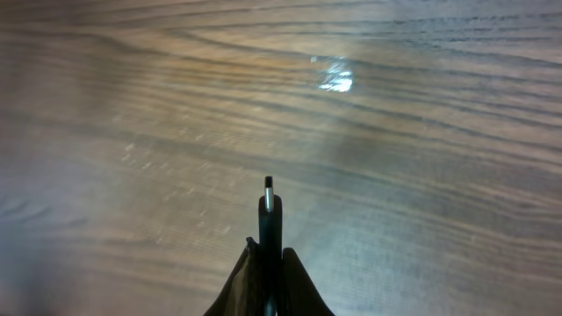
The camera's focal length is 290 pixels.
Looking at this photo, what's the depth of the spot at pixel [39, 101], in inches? 9.4 in.
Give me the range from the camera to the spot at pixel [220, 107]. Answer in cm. 18.2 cm.
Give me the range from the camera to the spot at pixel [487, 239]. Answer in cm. 15.0 cm.
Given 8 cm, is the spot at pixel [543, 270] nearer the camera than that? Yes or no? No.
